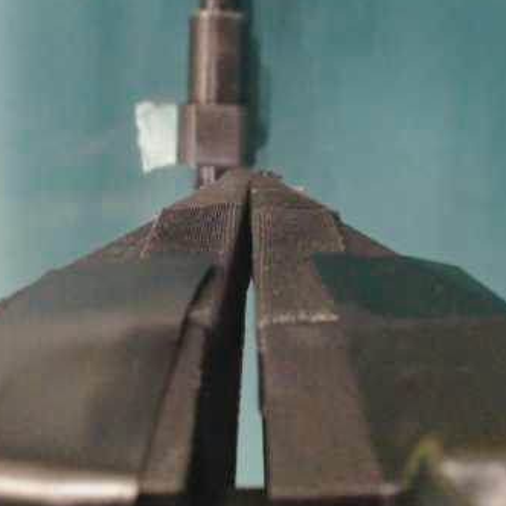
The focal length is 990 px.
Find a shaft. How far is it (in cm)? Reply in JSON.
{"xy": [214, 63], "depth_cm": 23.2}
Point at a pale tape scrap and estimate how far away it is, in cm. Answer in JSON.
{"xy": [154, 133], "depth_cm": 24.3}
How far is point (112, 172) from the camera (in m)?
0.24
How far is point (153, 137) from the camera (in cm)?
24.3
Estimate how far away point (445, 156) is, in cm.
25.0
